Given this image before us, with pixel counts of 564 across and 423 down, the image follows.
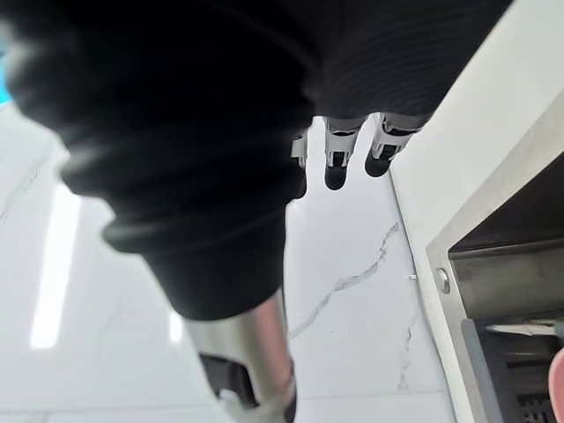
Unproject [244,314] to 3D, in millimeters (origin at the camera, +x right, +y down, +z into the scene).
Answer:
(-7, 21, 61)

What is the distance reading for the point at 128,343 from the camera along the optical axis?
441 millimetres

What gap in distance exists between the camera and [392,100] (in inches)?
2.90

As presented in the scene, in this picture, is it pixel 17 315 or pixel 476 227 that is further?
pixel 17 315

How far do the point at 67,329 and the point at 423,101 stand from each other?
60.6 cm

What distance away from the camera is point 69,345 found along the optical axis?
45.7 cm

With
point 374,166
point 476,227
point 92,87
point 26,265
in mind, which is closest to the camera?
point 92,87

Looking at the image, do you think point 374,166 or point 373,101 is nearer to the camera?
point 373,101

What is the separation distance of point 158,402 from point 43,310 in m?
0.282

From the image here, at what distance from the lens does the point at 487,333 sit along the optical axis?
25.3cm

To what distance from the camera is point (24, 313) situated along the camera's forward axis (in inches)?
19.33

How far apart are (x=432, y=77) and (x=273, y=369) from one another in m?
0.083

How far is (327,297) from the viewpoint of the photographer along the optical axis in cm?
45.6

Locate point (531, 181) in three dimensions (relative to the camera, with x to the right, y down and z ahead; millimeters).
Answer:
(146, -24, 150)

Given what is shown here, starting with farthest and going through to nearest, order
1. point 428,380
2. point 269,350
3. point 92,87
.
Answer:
point 428,380 > point 269,350 > point 92,87

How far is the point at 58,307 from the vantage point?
0.481 meters

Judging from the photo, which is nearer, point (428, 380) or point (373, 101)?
point (373, 101)

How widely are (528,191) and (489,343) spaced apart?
168mm

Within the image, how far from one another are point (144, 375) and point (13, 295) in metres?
0.329

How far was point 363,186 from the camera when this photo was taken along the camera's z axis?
0.507 metres

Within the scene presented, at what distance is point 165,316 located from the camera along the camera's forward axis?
44.5cm

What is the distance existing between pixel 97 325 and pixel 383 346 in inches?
18.87

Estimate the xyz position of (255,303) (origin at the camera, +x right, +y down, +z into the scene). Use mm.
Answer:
(-5, 19, 62)
